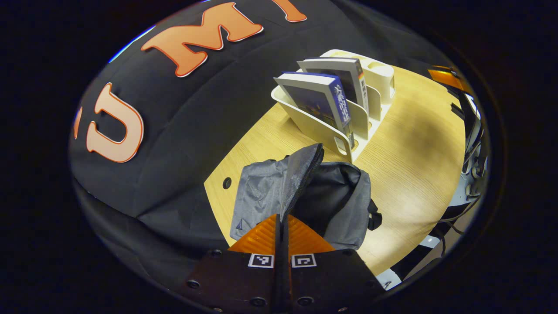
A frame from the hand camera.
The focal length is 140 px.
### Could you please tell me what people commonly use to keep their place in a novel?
A bookmark

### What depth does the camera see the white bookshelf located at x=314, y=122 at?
approx. 0.298 m

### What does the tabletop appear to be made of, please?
The tabletop appears to be made of light-coloured wood.

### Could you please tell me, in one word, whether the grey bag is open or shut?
Open

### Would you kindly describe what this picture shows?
A wide-angle view shows a gripper with orange fingers over a grey bag on a table, near a pale rack holding books, with large orange letters on a black cloth behind.

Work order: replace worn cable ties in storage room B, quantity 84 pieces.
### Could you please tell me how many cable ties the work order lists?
The work order lists 84 pieces.

